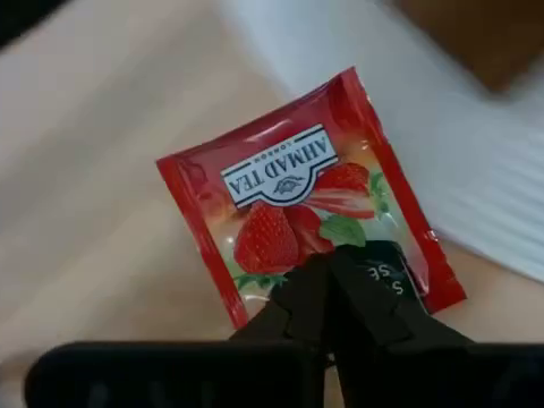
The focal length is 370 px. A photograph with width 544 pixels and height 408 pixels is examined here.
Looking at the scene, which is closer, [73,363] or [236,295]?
[73,363]

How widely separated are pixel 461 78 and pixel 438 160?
0.029 meters

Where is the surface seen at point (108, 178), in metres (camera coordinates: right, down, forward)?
(-0.051, -0.008, 0.118)

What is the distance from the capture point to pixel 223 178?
4.29 inches

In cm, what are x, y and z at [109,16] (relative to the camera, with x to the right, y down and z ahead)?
(-5.3, -6.2, 12.4)

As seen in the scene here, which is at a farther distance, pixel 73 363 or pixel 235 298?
pixel 235 298

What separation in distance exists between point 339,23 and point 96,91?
0.082m

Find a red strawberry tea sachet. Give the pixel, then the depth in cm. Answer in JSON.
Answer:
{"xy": [298, 204], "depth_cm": 10.6}

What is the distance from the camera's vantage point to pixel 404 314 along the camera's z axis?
0.217 feet

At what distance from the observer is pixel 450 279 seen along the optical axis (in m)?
0.103

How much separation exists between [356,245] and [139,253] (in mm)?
66

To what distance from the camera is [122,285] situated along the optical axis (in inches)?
4.50

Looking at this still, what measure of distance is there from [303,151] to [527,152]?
73 millimetres

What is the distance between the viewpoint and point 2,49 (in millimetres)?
124

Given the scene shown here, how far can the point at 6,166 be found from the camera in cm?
12.0

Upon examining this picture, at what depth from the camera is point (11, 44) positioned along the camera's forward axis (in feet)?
0.409

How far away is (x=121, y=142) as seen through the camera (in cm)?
11.9
